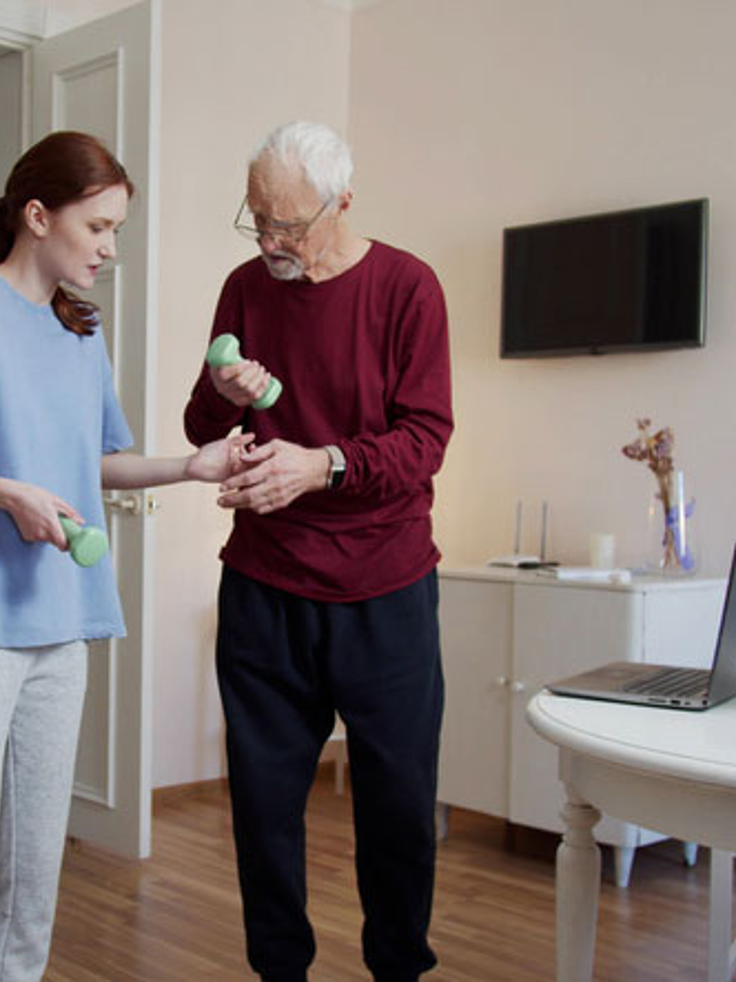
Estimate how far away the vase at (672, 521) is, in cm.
378.3
